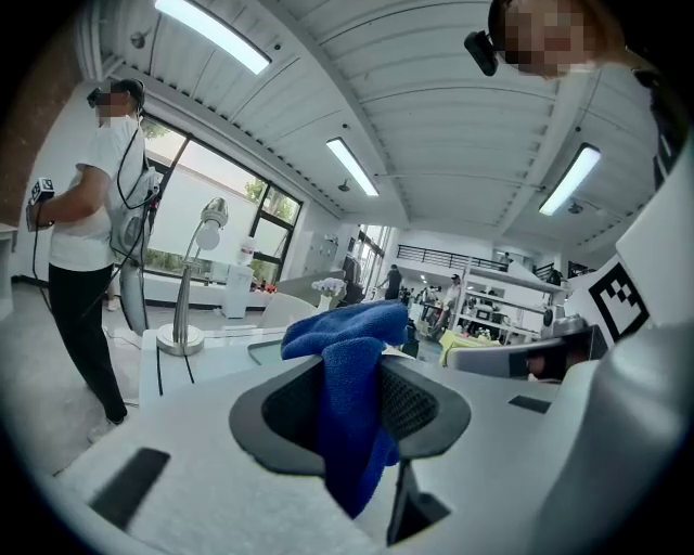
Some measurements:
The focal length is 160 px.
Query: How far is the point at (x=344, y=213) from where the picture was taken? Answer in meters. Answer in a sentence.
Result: Looking through the camera, the point at (x=344, y=213) is about 4.443 meters away.
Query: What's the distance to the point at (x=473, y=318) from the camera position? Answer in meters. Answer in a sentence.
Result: The point at (x=473, y=318) is at a depth of 2.223 meters.
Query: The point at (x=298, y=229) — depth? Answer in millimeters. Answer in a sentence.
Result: Along the camera's viewing axis, the point at (x=298, y=229) is 3520 millimeters out.
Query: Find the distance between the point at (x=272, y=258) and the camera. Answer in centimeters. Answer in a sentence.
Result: Seen from the camera, the point at (x=272, y=258) lies at a depth of 336.1 centimeters.
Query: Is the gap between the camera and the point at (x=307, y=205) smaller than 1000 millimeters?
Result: No.
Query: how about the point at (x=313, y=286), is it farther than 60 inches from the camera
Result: No.
